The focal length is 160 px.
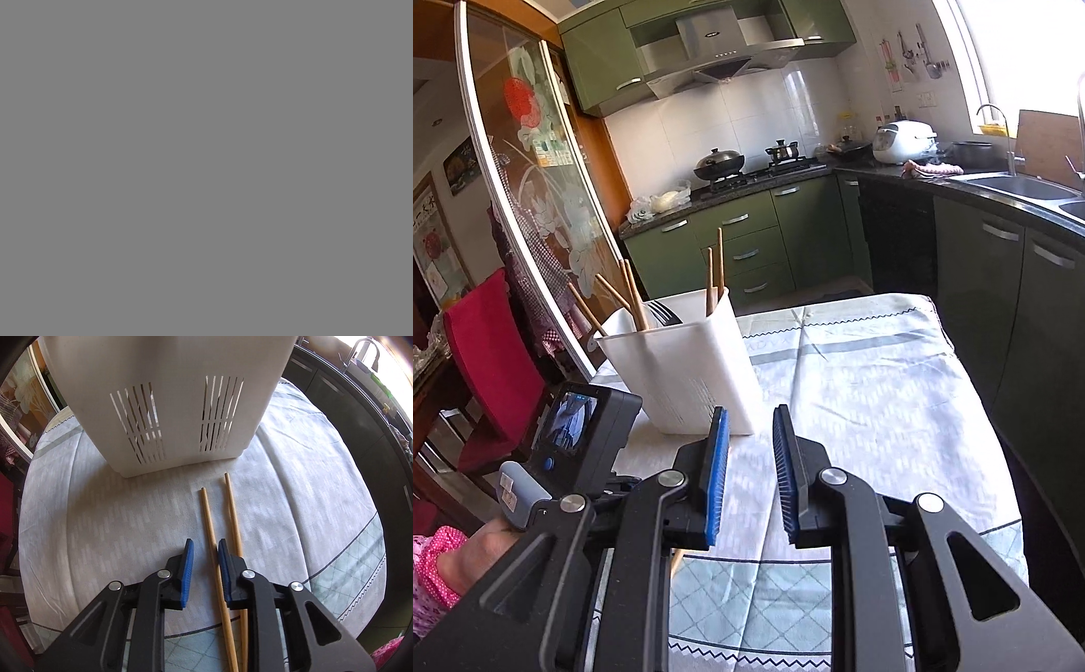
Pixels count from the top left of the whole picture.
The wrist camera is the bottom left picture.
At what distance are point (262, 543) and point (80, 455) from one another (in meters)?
0.24

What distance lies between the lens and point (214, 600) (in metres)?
0.12

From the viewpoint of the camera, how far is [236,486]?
151 mm

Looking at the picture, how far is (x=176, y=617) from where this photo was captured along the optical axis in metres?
0.11

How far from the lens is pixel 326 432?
0.674ft

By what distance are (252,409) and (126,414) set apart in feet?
0.28

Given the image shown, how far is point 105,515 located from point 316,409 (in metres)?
0.40

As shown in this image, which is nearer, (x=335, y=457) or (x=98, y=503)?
(x=98, y=503)

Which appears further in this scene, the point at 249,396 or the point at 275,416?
the point at 275,416

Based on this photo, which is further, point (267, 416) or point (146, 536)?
point (267, 416)

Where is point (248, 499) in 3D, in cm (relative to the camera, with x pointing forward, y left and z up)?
(14.8, -4.2, 0.6)

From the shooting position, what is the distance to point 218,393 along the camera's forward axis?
78 mm

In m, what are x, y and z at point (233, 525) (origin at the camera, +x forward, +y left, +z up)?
(0.135, -0.025, -0.017)

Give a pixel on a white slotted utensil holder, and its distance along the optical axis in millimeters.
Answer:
(165, 401), 76 millimeters

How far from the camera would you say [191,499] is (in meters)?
0.14

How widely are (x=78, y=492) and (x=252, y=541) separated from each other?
0.627 ft

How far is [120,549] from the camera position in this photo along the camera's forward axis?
0.12 meters

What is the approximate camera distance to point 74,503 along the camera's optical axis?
134 mm
